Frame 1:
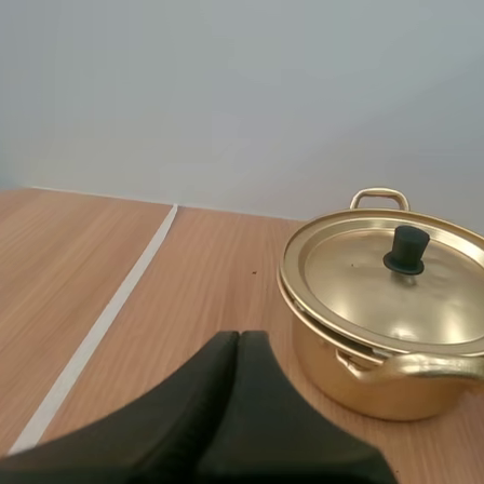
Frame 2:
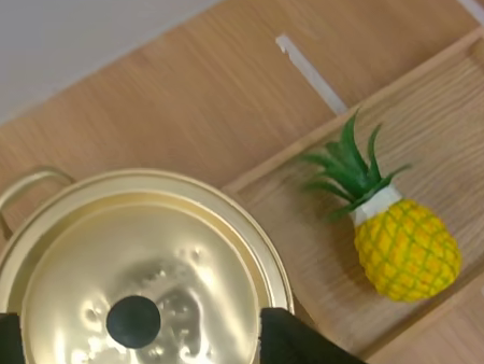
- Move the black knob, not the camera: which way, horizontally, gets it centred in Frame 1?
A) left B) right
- A
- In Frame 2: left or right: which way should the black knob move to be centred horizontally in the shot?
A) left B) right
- B
